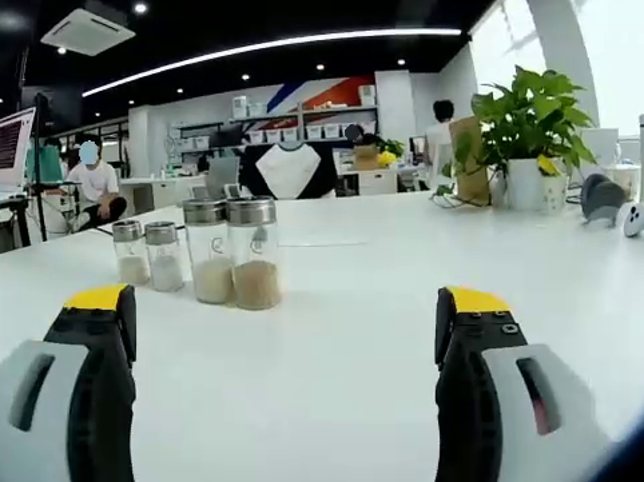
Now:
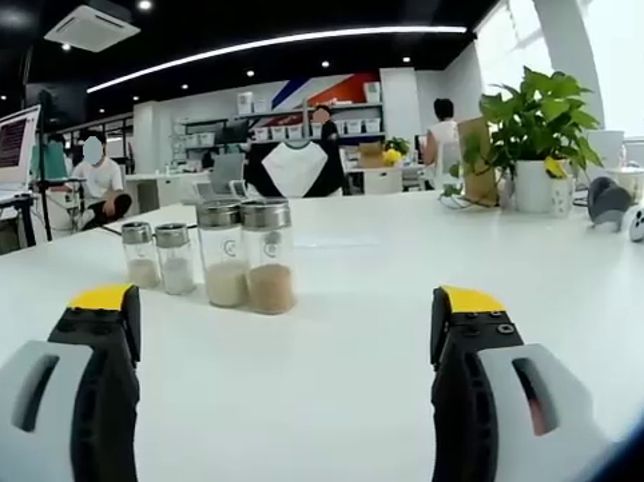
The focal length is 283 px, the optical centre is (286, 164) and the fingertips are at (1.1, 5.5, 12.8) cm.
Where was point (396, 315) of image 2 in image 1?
[385, 312]
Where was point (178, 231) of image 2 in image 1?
[166, 229]
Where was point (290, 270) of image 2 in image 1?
[276, 266]
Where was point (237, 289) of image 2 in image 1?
[223, 285]
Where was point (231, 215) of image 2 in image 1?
[217, 212]
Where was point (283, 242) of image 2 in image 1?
[270, 239]
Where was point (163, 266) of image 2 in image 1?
[152, 263]
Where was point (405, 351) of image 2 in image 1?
[400, 350]
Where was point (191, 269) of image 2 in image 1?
[180, 266]
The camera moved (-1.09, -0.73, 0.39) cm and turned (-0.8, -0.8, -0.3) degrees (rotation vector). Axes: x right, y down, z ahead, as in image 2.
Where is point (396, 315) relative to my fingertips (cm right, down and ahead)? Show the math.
In image 1: (385, 312)
Lens distortion: too large to triangulate
Depth ≈ 24.1 cm
Right of the camera ≈ 11.2 cm
Down from the camera ≈ 15.4 cm
From the fingertips = (right, down, depth) - fingertips = (11.2, 15.4, 24.1) - (1.1, 5.5, 12.8) = (10.1, 9.9, 11.3) cm
Is that point where the fingertips would close? no
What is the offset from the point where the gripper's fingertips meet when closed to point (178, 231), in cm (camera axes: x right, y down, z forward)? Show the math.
In image 1: (166, 229)
Lens distortion: small
Without the rotation = (166, 229) rotated by (0.8, 0.8, 0.3) degrees = (171, 224)
Shift in x = 171 - 178 = -7 px, too small to triangulate
Depth ≈ 32.2 cm
Right of the camera ≈ -13.2 cm
Down from the camera ≈ 8.3 cm
From the fingertips = (right, down, depth) - fingertips = (-13.2, 8.3, 32.2) - (1.1, 5.5, 12.8) = (-14.3, 2.8, 19.4) cm
Is that point where the fingertips would close? no
